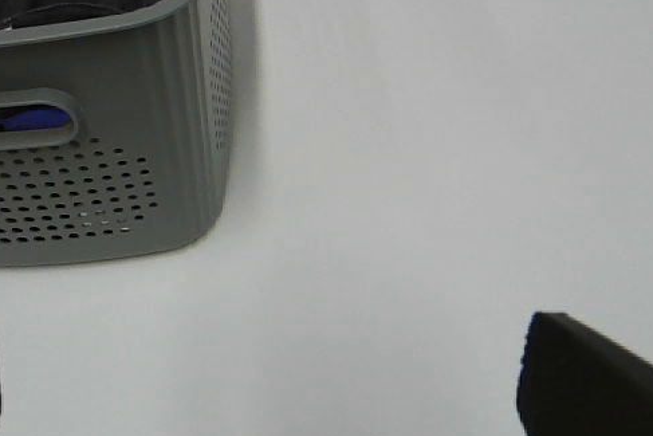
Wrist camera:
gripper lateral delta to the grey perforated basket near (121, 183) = Left by 3 inches.
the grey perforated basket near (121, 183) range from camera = 15 inches.
